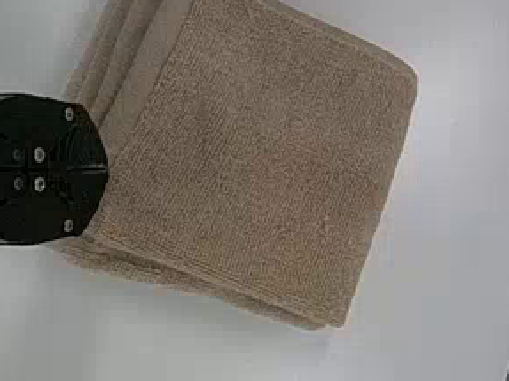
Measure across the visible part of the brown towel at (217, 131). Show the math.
Physical size ~ 21.2 cm
Edges: (70, 89), (389, 180)
Size in the image = sqrt((389 - 70)**2 + (180 - 89)**2) = 332 px
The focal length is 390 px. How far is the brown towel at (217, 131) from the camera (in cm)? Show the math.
Depth = focal length * physical size / size in the image = 390 * 21.2 / 332 = 24.9 cm
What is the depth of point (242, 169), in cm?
23.5
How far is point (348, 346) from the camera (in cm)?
27.6
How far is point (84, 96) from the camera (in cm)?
23.5
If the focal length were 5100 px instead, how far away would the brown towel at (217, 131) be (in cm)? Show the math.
Depth = focal length * physical size / size in the image = 5100 * 21.2 / 332 = 325.7 cm
